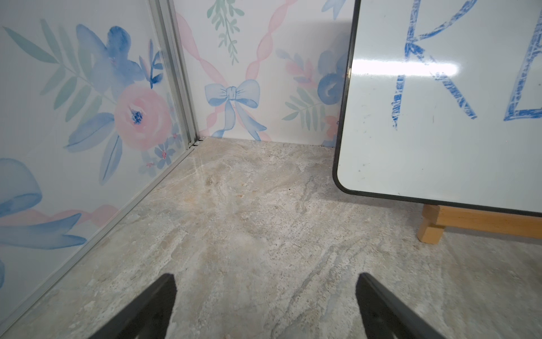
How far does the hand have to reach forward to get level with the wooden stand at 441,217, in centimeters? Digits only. 10.0
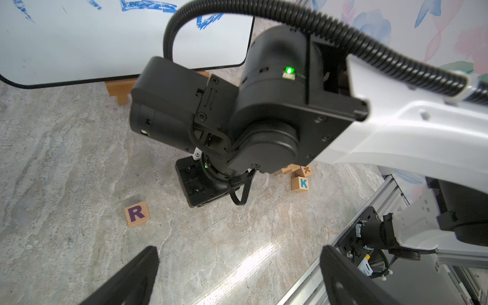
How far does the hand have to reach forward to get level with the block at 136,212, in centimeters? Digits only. 13.9
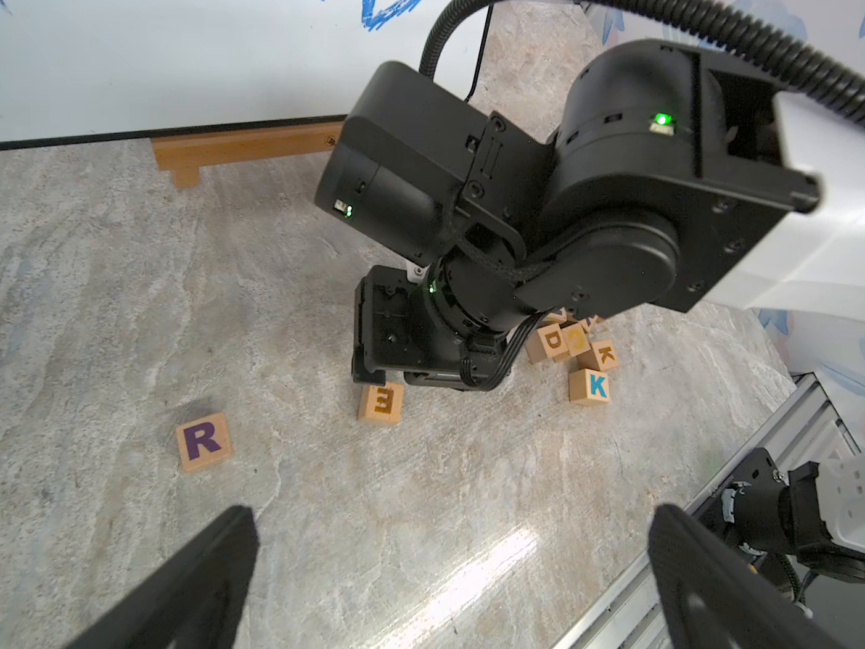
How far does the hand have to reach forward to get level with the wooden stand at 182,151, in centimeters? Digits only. 26.5
